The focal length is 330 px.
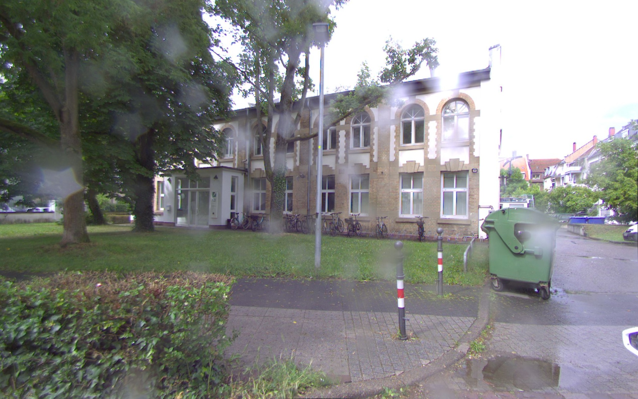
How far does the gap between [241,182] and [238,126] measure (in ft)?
12.2

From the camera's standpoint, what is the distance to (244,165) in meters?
22.1

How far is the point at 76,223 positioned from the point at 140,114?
629cm

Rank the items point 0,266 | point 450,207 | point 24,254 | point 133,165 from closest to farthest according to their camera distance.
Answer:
1. point 0,266
2. point 24,254
3. point 133,165
4. point 450,207

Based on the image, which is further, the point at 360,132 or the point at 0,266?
the point at 360,132

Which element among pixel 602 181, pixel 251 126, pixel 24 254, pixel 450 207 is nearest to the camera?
pixel 24 254

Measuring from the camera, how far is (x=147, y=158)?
15827 mm

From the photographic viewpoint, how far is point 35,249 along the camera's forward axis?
7600 mm

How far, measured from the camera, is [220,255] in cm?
744

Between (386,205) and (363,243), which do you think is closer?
(363,243)

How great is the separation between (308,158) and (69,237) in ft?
43.2

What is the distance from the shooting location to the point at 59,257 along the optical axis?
680 centimetres

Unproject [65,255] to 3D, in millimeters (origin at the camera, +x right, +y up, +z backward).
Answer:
(-5380, -1086, -6883)

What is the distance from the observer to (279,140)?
13.8 m

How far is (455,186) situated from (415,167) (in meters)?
2.14

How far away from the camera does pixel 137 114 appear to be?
13.2 m

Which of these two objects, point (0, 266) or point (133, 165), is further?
point (133, 165)

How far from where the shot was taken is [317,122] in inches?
249

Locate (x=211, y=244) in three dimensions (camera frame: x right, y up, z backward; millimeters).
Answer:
(-3183, -1187, -9432)

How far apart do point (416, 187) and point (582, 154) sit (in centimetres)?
7147

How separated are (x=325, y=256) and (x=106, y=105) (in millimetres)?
10385

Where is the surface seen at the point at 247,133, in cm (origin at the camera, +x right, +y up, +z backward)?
(-500, 443, -2212)

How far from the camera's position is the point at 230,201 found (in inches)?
966
